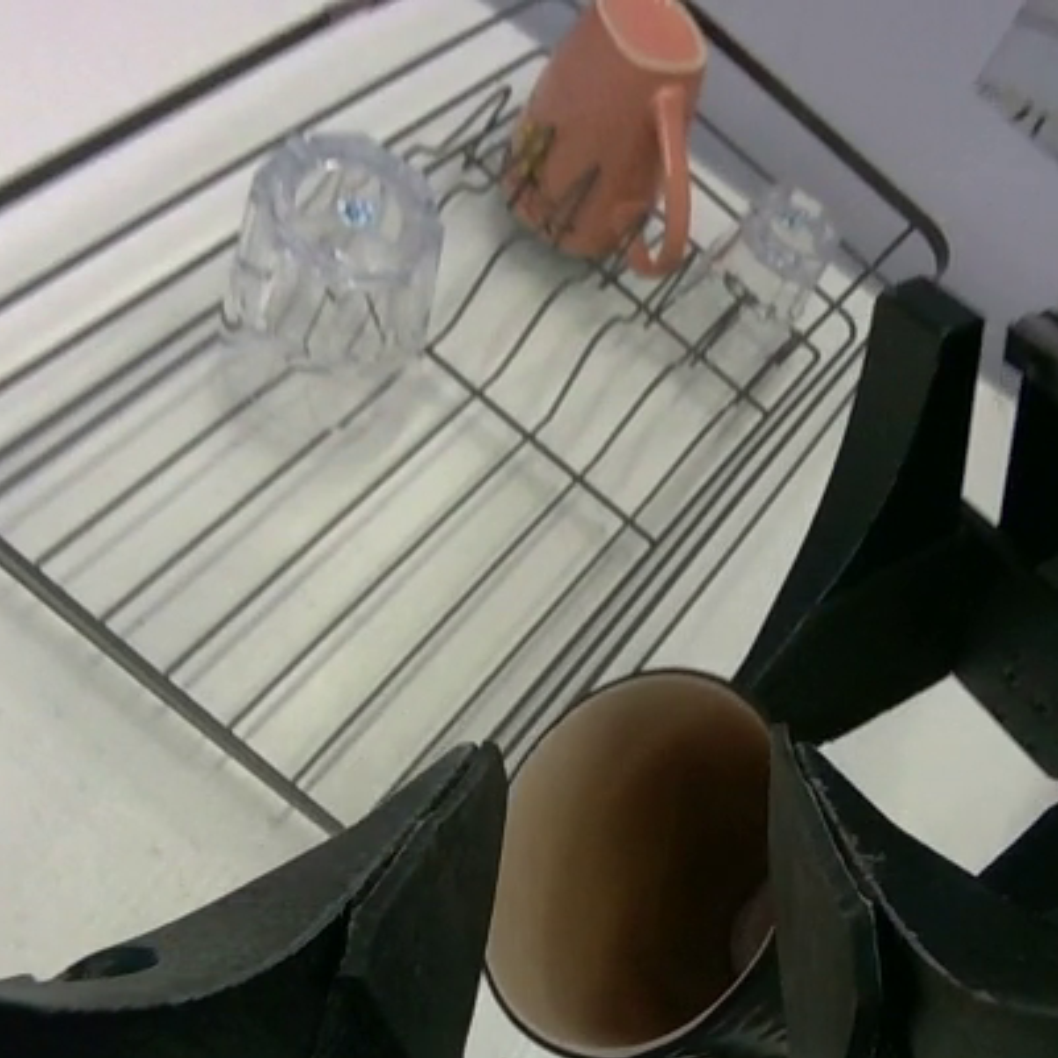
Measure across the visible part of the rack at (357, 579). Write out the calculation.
Physical size: about 29.4 cm
Edge pixels: (146, 106), (688, 609)
Apparent size = sqrt((688 - 146)^2 + (609 - 106)^2) = 739 px
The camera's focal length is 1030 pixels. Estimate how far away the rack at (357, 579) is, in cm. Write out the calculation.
Depth = focal length * physical size / apparent size = 1030 * 29.4 / 739 = 41.0 cm
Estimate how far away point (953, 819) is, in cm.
51.9
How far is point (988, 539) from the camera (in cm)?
21.2
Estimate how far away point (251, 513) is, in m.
0.428
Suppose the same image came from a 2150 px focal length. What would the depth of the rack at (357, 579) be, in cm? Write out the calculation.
Depth = focal length * physical size / apparent size = 2150 * 29.4 / 739 = 85.5 cm
